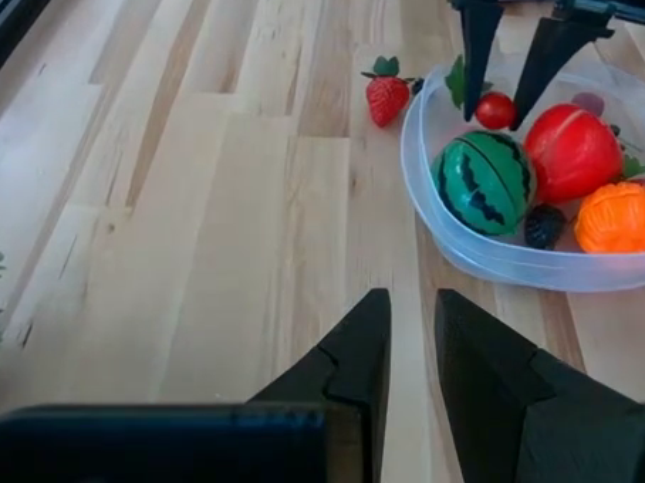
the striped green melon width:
0.06 meters.
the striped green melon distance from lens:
0.24 meters.
